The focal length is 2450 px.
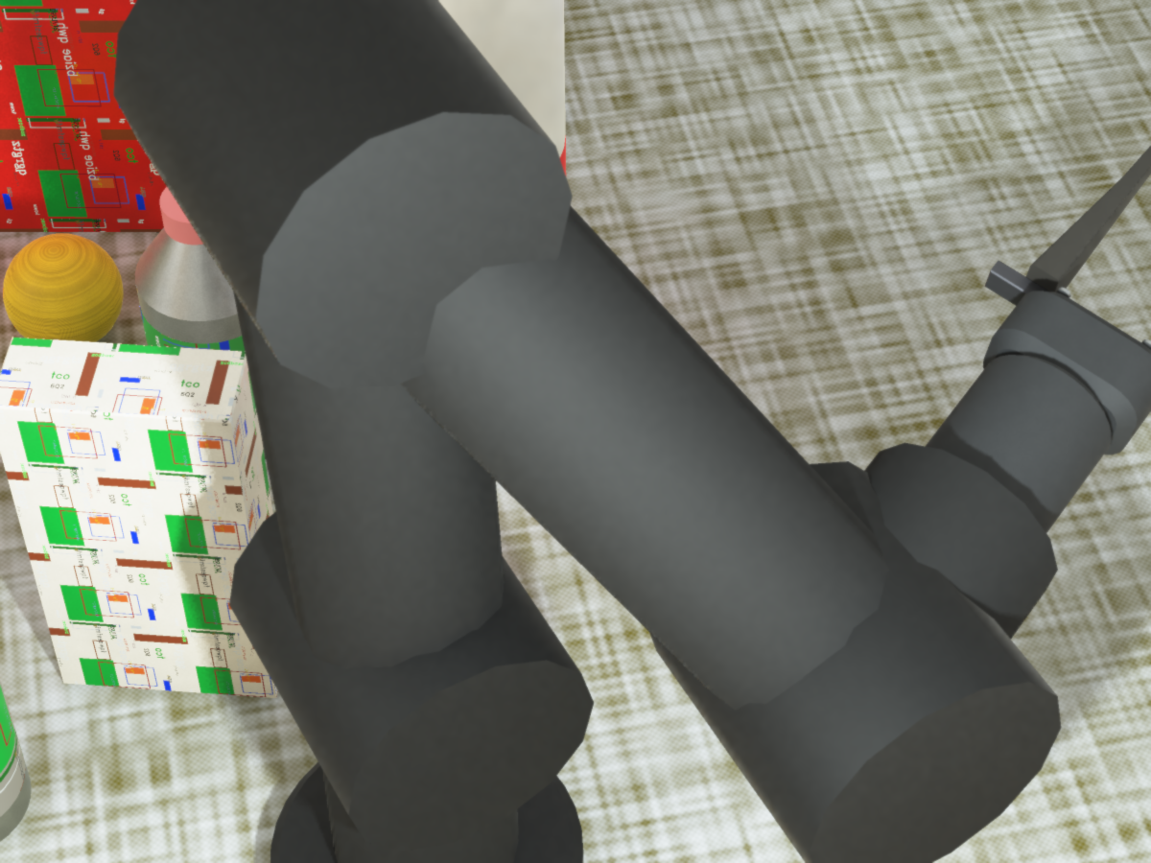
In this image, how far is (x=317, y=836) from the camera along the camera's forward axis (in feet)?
3.17

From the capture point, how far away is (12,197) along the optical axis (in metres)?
1.23

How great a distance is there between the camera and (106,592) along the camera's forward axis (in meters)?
1.01

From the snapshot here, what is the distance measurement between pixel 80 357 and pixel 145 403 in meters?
0.04

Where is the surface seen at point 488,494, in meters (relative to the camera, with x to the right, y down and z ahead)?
(-0.028, 0.020, 0.788)

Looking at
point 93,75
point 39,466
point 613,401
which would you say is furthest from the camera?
point 93,75

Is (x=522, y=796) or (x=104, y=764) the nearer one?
(x=522, y=796)

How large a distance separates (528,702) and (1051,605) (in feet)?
1.11

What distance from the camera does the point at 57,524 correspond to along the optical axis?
3.205ft

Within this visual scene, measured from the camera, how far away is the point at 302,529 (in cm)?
77.6

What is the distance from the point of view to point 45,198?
1.23 m

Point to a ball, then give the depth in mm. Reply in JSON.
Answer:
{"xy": [62, 290], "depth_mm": 1151}

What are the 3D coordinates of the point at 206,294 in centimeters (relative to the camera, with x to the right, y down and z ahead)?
(-16.0, -5.9, 106.5)

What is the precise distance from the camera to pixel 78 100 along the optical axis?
118.2 centimetres

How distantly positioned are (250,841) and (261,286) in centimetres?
42.7

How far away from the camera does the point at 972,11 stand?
4.469ft

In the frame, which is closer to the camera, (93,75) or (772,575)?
(772,575)

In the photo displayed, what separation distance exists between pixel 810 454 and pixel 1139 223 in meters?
0.23
